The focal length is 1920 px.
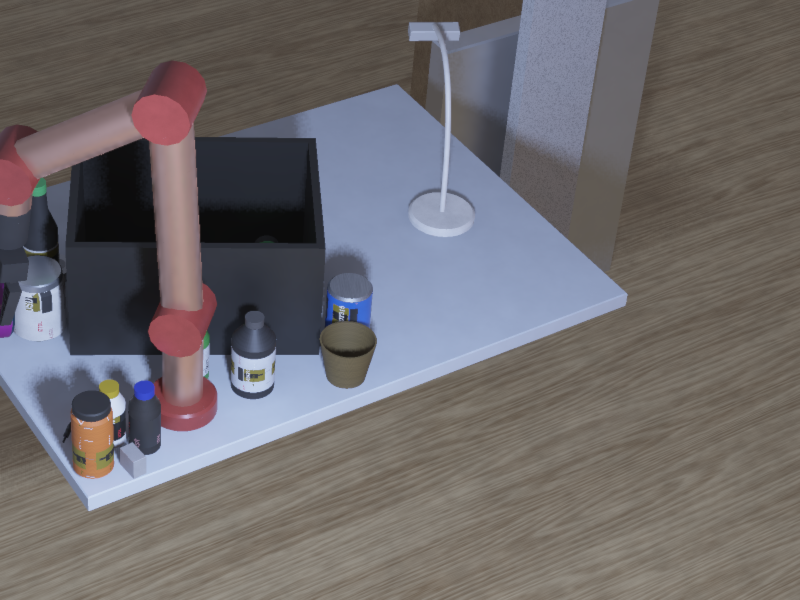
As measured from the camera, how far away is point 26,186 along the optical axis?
2.728 metres

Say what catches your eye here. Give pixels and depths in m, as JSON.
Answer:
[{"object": "cup", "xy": [347, 353], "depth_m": 3.105}, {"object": "can", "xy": [349, 299], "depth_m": 3.070}]

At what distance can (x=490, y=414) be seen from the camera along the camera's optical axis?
168.67 inches

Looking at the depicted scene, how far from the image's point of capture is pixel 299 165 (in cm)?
323.2

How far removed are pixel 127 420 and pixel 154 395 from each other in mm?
122

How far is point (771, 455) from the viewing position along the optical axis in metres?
4.249

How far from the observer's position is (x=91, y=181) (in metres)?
3.217

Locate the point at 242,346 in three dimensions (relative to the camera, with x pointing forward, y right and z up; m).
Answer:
(2.973, -0.244, -0.072)

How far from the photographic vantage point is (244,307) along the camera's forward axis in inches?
120.00

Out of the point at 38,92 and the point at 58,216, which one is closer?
the point at 58,216

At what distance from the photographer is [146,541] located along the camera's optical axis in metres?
3.912

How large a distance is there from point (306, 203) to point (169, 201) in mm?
560

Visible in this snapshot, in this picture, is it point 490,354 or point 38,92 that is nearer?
point 490,354

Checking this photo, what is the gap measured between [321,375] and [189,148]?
1.836 ft

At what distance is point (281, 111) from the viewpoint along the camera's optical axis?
514.8 cm

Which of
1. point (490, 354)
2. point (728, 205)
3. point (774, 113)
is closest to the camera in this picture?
point (490, 354)

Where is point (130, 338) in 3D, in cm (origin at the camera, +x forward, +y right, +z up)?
(306.9, -43.1, -6.2)

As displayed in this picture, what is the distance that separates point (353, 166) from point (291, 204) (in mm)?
287
